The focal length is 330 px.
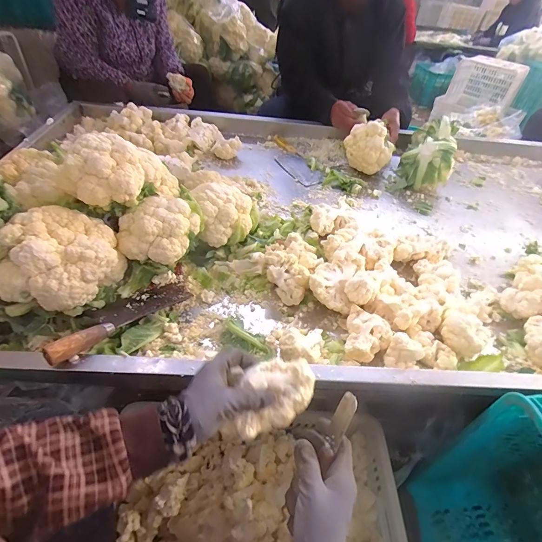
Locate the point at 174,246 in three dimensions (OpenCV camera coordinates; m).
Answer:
(-0.187, -0.048, 0.647)

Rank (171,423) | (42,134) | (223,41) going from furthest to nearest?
(223,41) → (42,134) → (171,423)

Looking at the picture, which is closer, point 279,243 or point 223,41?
point 279,243

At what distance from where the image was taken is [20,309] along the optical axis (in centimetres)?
56.8

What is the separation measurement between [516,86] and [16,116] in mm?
2674

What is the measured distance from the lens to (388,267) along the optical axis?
79.1 cm

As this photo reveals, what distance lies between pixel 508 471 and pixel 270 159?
42.78 inches

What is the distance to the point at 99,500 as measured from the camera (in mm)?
313

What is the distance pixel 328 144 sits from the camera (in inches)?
49.86

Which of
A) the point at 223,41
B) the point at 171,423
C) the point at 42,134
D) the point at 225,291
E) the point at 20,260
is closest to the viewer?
the point at 171,423

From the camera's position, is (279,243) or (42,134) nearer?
(279,243)

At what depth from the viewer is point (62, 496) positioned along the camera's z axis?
0.299m

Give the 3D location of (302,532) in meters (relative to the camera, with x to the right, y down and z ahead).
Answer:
(0.031, 0.262, 0.334)

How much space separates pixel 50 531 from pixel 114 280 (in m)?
0.425

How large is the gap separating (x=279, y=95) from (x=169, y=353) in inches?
48.95

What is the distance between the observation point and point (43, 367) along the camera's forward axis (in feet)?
1.689

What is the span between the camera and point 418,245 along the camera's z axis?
850mm

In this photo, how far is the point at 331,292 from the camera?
2.302ft

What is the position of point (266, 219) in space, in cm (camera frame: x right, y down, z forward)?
(-1.3, -13.6, 88.0)

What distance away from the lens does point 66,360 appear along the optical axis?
51.0cm

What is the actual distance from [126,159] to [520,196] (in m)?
1.313

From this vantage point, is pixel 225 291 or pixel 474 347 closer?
pixel 474 347

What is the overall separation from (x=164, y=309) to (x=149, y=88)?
49.76 inches
